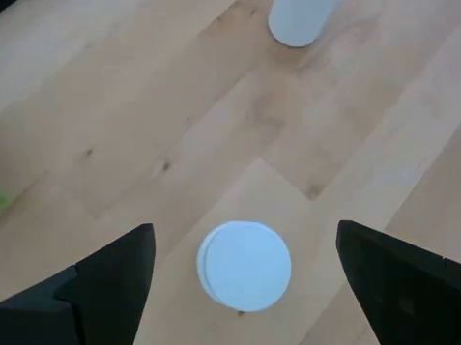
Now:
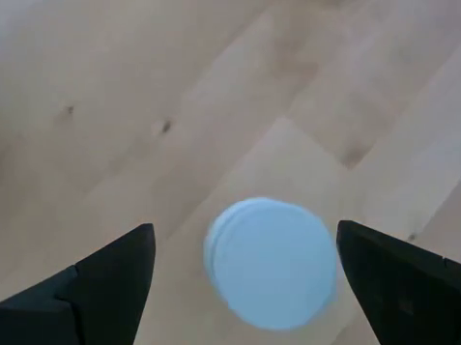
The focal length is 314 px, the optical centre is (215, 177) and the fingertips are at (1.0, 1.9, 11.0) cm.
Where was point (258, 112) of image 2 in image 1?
[240, 155]
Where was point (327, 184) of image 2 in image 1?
[293, 212]
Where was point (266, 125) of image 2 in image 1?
[246, 165]
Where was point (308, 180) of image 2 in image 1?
[279, 208]
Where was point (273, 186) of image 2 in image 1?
[251, 212]
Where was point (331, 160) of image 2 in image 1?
[297, 193]
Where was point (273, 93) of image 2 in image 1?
[251, 140]
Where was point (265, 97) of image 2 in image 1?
[245, 143]
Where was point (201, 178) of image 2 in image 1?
[193, 206]
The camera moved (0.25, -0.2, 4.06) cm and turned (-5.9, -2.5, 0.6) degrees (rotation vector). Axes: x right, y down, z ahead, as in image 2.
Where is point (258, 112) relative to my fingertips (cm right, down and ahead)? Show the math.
In image 1: (240, 155)
Lens distortion: small
Corrected for the turn = (240, 155) rotated by (5.9, 2.5, -0.6) degrees = (254, 122)
Disparity in y = 122 − 112 = 10 px
Pixels from centre = 122 − 177 = -55 px
Depth = (focal length × move down − pixels from centre × move ahead) / disparity = (314 × (-0.2) − (-55) × 4.06) / 10 = (-62.8 − (-223.3)) / 10 = 160.5 / 10 = 16.1 cm
Right of the camera = (x − centre x) × depth / focal length = (258 − 215) × 16.1 / 314 = 2.2 cm
Down from the camera = (y − centre y) × depth / focal length = (112 − 177) × 16.1 / 314 = -3.3 cm
From the fingertips = (right, down, depth) − fingertips = (2.2, -3.3, 16.1) − (1.0, 1.9, 11.0) = (1.2, -5.2, 5.1) cm
Between the fingers? no
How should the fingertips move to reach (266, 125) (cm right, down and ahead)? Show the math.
In image 1: (246, 165)
Lens distortion: small
Corrected for the turn = (246, 165) rotated by (5.9, 2.5, -0.6) degrees = (260, 132)
Disparity in y = 132 − 125 = 7 px, too small to triangulate
Depth ≈ 16.2 cm
Right of the camera = (x − centre x) × depth / focal length = (266 − 215) × 16.2 / 314 = 2.6 cm
Down from the camera = (y − centre y) × depth / focal length = (125 − 177) × 16.2 / 314 = -2.7 cm
From the fingertips = (right, down, depth) − fingertips = (2.6, -2.7, 16.2) − (1.0, 1.9, 11.0) = (1.6, -4.6, 5.2) cm
Between the fingers? no
